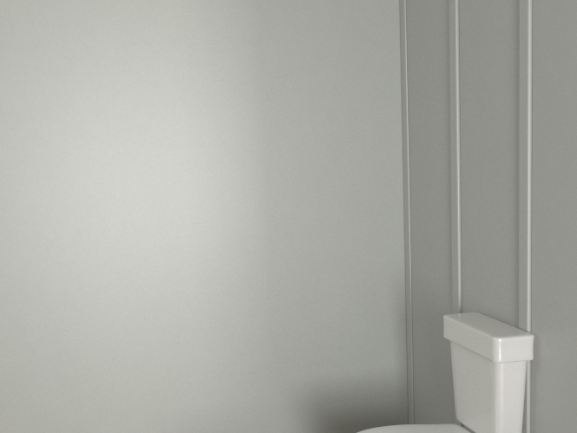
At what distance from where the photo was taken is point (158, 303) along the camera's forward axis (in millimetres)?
2795

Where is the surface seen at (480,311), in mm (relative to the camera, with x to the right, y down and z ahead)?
(612, 309, 2526)

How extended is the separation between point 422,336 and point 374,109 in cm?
87

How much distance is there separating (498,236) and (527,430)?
578 mm

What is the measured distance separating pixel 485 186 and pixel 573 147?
17.3 inches

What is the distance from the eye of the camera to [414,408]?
306 centimetres

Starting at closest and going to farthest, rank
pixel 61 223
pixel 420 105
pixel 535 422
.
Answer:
pixel 535 422, pixel 61 223, pixel 420 105

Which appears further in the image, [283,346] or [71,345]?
[283,346]

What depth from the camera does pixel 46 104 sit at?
8.63 feet

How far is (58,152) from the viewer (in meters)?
2.66

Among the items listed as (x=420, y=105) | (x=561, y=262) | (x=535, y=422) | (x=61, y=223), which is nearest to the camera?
(x=561, y=262)

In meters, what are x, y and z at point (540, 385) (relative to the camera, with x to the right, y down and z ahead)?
(0.71, 0.48, 2.23)

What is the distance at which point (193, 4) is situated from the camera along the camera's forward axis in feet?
9.01

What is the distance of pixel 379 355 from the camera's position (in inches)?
120

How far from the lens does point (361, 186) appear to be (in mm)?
2973

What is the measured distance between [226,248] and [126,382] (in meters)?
0.62

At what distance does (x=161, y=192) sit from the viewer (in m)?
2.77

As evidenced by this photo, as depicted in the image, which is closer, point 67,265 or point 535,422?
point 535,422

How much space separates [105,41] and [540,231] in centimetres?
156

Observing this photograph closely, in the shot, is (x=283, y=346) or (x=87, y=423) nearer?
(x=87, y=423)

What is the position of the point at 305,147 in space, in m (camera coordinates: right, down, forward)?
(0.06, -0.25, 2.90)

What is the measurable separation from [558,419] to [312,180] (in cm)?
122

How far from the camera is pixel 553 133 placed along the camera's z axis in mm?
2112
